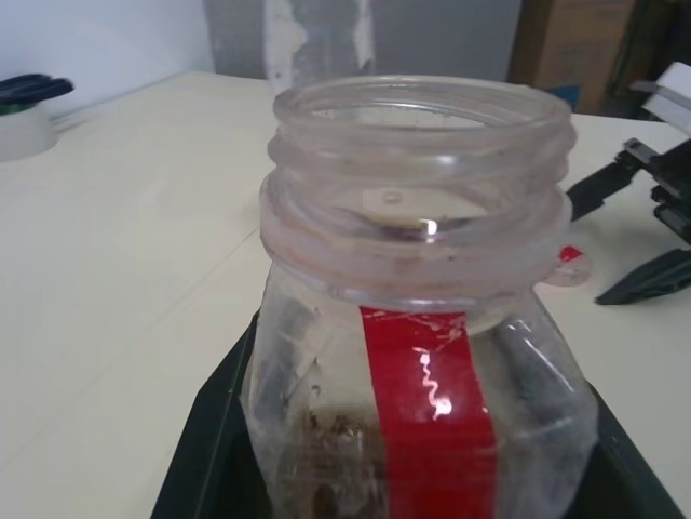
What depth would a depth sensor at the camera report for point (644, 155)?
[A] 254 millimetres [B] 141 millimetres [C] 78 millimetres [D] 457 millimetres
A
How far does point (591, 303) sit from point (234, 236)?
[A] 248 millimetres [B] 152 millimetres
A
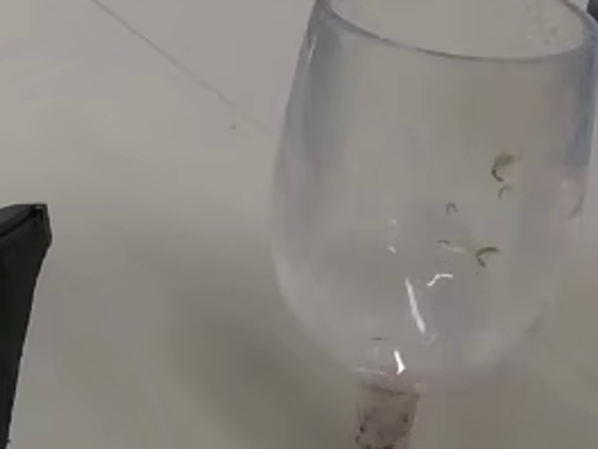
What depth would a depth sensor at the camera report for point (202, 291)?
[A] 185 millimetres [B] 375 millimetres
B
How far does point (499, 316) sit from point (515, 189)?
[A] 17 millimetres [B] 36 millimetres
B
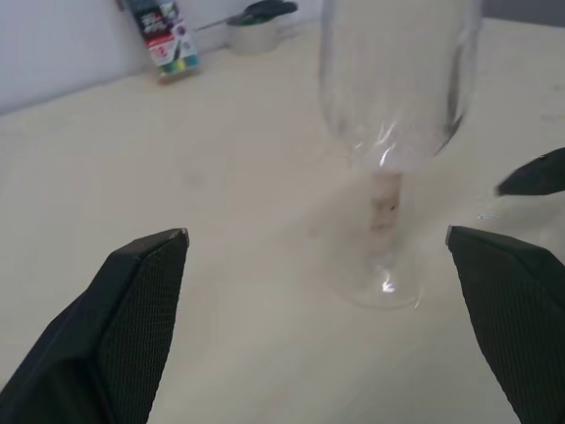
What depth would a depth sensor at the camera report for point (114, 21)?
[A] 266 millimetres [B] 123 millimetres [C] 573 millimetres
C
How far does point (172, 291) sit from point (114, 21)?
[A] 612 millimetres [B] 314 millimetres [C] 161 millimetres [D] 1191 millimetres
A
